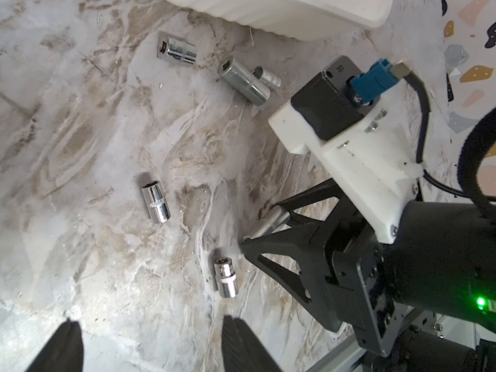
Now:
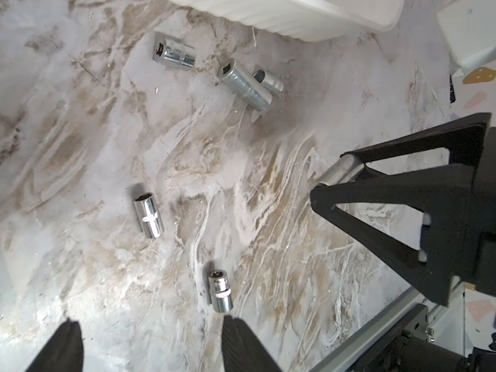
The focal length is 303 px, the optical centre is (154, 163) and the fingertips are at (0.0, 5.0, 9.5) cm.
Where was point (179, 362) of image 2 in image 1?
[188, 347]
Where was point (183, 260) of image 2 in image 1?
[189, 247]
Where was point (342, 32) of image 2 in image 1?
[335, 31]
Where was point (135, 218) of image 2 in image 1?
[143, 206]
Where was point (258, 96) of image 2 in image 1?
[257, 92]
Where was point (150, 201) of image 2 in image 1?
[156, 188]
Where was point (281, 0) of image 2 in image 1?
out of view
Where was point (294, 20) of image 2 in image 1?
[288, 20]
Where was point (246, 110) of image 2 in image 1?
[246, 105]
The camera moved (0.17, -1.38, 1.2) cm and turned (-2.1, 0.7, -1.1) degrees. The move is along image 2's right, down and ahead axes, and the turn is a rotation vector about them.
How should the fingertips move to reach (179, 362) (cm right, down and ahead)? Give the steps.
In image 1: (188, 347)
Lens distortion: small
Corrected for the turn = (188, 347) rotated by (2.1, -0.7, 1.1) degrees = (180, 332)
Parallax in y = 332 − 362 = -30 px
Pixels from centre = 332 − 163 = 169 px
Depth = (focal length × move down − pixels from centre × move ahead) ÷ parallax = (303 × (-1.38) − 169 × 1.2) ÷ (-30) = (-418.14 − 202.8) ÷ (-30) = -620.94 ÷ (-30) = 20.7 cm
Right of the camera ≈ 1.8 cm
Down from the camera ≈ 12.7 cm
From the fingertips = (right, down, depth) − fingertips = (1.8, 12.7, 20.7) − (0.0, 5.0, 9.5) = (1.8, 7.7, 11.2) cm
Between the fingers? no
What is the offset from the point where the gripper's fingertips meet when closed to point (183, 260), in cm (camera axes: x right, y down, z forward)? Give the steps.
In image 1: (189, 247)
Lens distortion: small
Corrected for the turn = (189, 247) rotated by (2.1, -0.7, 1.1) degrees = (183, 236)
Parallax in y = 236 − 260 = -24 px
Pixels from centre = 236 − 163 = 73 px
Depth = (focal length × move down − pixels from centre × move ahead) ÷ parallax = (303 × (-1.38) − 73 × 1.2) ÷ (-24) = (-418.14 − 87.6) ÷ (-24) = -505.74 ÷ (-24) = 21.1 cm
Right of the camera ≈ 2.0 cm
Down from the camera ≈ 6.3 cm
From the fingertips = (right, down, depth) − fingertips = (2.0, 6.3, 21.1) − (0.0, 5.0, 9.5) = (2.0, 1.3, 11.6) cm
Between the fingers? no
